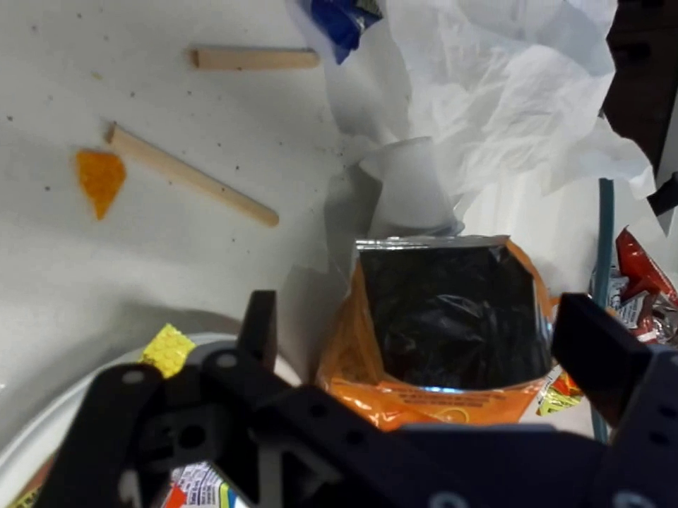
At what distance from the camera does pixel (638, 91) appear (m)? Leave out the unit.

0.997

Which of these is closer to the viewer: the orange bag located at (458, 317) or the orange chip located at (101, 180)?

orange chip

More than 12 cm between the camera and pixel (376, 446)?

no

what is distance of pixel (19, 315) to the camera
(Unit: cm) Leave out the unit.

14.8

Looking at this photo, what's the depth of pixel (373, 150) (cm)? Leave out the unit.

25.7

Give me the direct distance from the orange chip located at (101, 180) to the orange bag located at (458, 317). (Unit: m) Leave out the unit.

0.141

